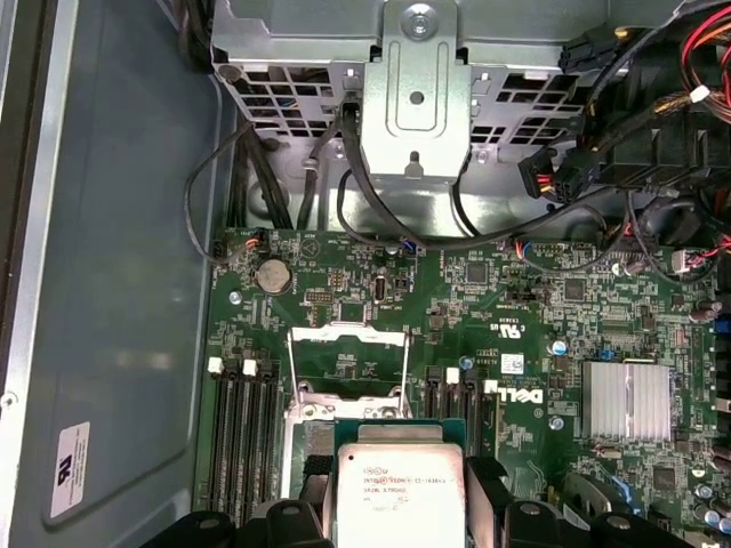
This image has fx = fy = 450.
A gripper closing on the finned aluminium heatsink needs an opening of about 5 cm.
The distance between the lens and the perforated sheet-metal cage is 22 cm.
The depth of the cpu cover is 27 cm.
